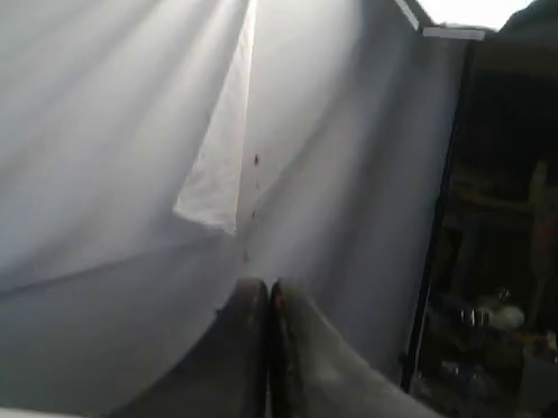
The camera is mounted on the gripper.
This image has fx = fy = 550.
Say how far the spot at column 152, row 346 is from the spot at column 456, row 380. [feet] Answer in JSON. Answer: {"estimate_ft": 7.6}
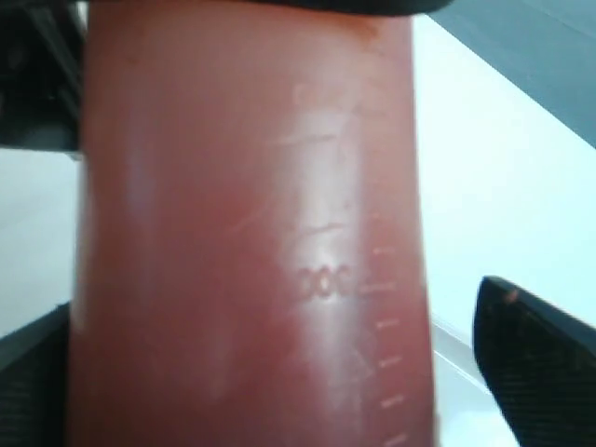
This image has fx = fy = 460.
Say how far the spot at column 275, row 24 is from the spot at column 61, row 291. [feet] Answer in JSON. Answer: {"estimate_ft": 0.8}
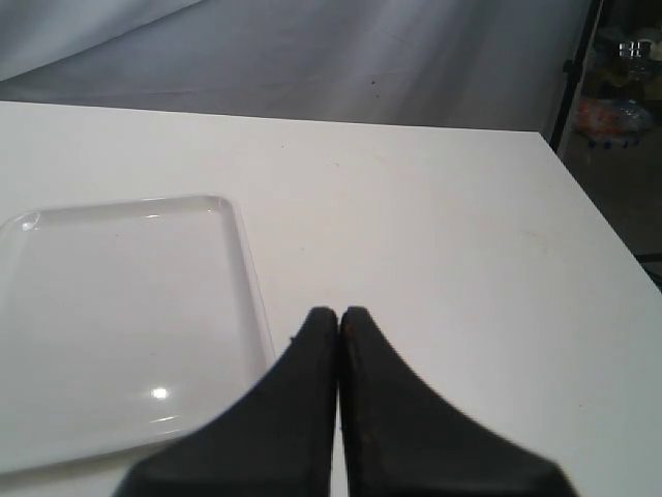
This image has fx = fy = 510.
Say how far the spot at column 167, row 257 is from the spot at column 432, row 409. [feet] Answer in JSON. Answer: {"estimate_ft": 1.2}
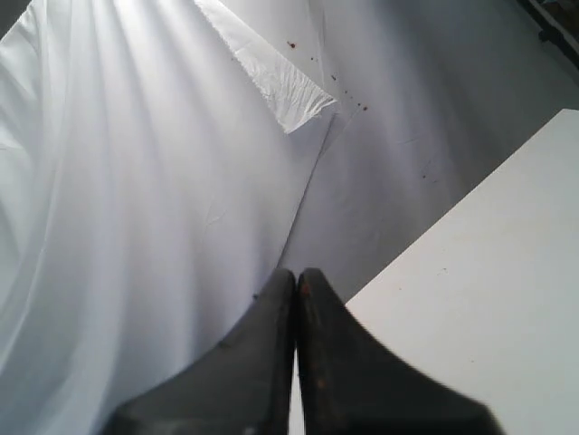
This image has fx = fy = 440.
Say how far the spot at column 79, row 170 is from the spot at column 20, row 286. [feet] Answer in JSON. Answer: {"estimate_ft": 1.3}
